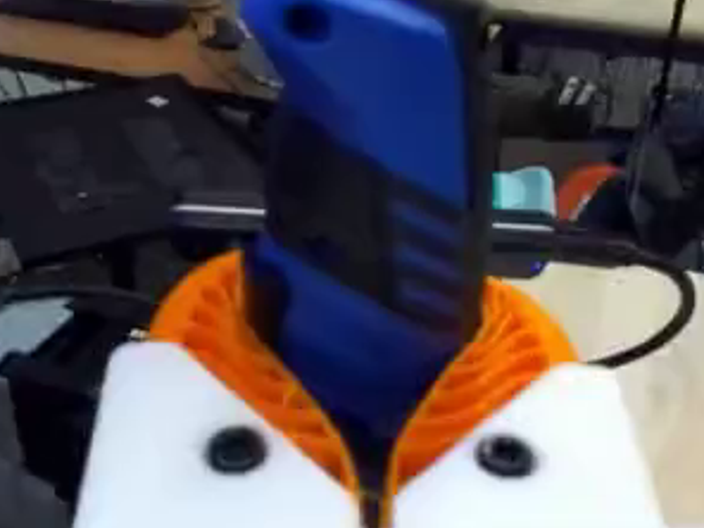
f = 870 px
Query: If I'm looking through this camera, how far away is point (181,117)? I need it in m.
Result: I'd estimate 1.010 meters.
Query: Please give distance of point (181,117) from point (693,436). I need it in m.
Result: Looks like 0.652 meters.
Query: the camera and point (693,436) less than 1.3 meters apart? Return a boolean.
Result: true
